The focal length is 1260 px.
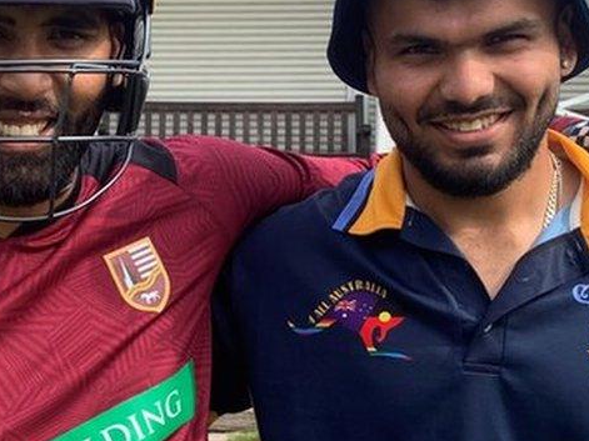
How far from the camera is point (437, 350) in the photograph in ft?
6.16

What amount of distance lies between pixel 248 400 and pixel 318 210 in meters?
0.37

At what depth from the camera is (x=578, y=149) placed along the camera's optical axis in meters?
2.07

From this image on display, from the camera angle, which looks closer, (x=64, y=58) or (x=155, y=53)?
(x=64, y=58)

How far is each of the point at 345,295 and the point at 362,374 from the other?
0.13m

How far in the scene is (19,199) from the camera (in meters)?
1.85

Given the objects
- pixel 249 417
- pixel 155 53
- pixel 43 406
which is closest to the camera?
pixel 43 406

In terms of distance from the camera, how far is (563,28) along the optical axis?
2.00 meters

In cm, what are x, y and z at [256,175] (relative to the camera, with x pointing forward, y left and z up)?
(231, 7, 8)

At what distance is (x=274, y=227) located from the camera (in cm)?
214

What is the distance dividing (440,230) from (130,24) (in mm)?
598

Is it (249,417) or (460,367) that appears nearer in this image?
(460,367)

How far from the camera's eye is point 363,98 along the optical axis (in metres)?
10.7

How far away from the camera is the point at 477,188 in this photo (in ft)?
6.26

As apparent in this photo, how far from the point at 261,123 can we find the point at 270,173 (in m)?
8.62

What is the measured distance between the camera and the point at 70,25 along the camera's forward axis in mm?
1930

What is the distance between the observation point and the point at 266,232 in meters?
2.14

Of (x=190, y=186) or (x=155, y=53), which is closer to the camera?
(x=190, y=186)

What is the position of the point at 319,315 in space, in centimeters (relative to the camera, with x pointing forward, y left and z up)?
(198, -4, -15)

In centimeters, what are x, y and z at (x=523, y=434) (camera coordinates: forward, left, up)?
(184, -33, -31)

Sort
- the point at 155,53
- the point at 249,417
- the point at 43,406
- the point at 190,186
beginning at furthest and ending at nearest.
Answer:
the point at 155,53 > the point at 249,417 > the point at 190,186 > the point at 43,406

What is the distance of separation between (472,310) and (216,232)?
1.60 feet

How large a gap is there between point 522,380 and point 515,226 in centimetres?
27
